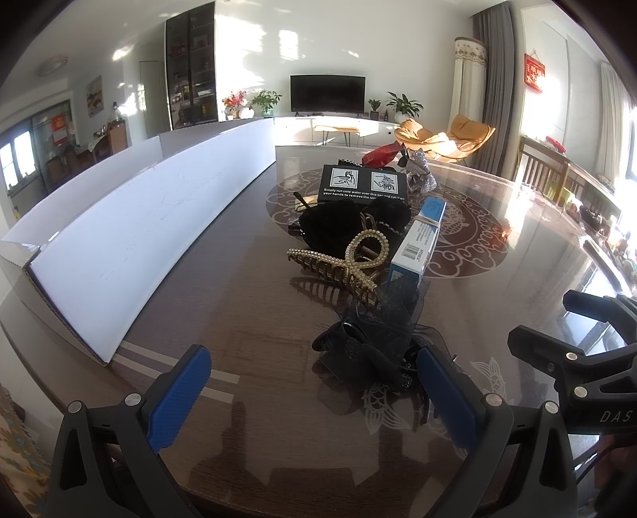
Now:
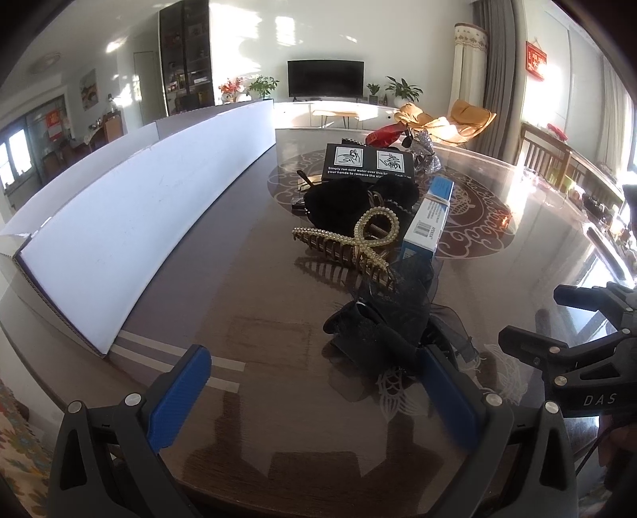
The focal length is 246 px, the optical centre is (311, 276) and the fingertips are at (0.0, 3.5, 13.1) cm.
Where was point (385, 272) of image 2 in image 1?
[373, 293]
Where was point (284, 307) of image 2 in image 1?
[277, 324]
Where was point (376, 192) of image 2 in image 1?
[368, 214]
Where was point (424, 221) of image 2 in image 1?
[413, 244]
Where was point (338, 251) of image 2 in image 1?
[330, 272]
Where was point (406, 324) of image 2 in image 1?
[390, 343]
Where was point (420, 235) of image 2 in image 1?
[408, 258]
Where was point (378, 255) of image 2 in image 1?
[367, 277]
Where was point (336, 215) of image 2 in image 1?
[329, 236]
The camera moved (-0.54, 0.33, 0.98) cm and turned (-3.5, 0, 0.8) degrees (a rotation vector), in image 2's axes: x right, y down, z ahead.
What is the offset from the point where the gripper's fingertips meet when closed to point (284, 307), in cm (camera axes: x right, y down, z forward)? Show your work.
Match in image 1: (277, 324)
Lens distortion: small
Without the rotation = (277, 324) rotated by (3.5, 0, -0.8) degrees = (278, 309)
Disparity in x = 278 - 284 = -6 px, too small to triangulate
Estimated depth ≈ 16.2 cm
Right of the camera = (x - centre x) * depth / focal length = (284 - 311) * 16.2 / 246 = -1.8 cm
Down from the camera = (y - centre y) * depth / focal length = (307 - 276) * 16.2 / 246 = 2.0 cm
Offset = (right, down, depth) - fingertips = (-1.8, 2.0, 16.2) - (0.0, 3.5, 13.1) = (-1.8, -1.5, 3.1) cm
Would closing now pinch that exact spot? no
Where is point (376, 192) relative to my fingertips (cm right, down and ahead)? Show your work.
Match in image 1: (368, 214)
Lens distortion: small
Without the rotation = (368, 214) rotated by (3.5, 0, -0.8) degrees = (368, 197)
Disparity in x = 368 - 376 = -8 px, too small to triangulate
Estimated depth ≈ 20.3 cm
Right of the camera ≈ 5.7 cm
Down from the camera ≈ -7.4 cm
Offset = (right, down, depth) - fingertips = (5.7, -7.4, 20.3) - (0.0, 3.5, 13.1) = (5.7, -10.9, 7.2) cm
Would closing now pinch that exact spot? no
